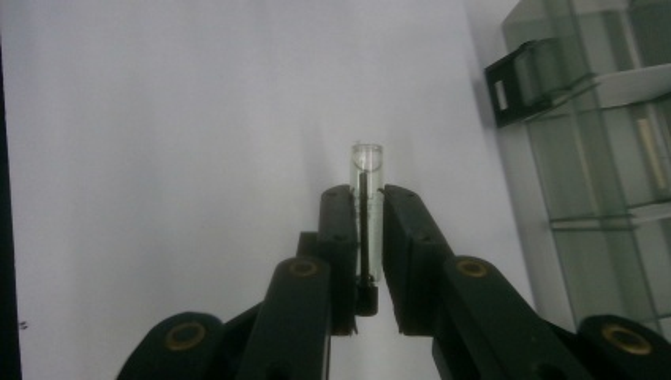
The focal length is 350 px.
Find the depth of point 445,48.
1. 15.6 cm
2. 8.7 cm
1
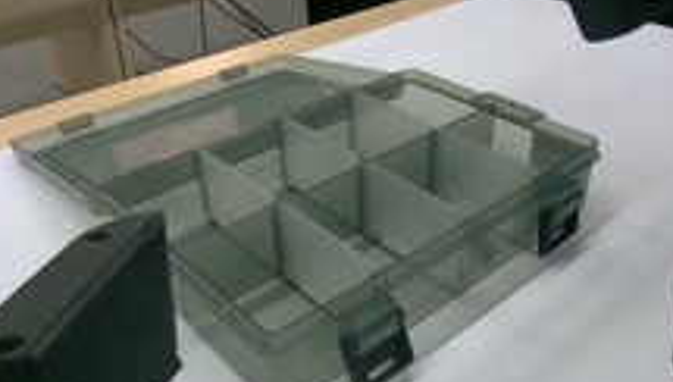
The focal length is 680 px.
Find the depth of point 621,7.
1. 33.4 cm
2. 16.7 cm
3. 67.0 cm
2
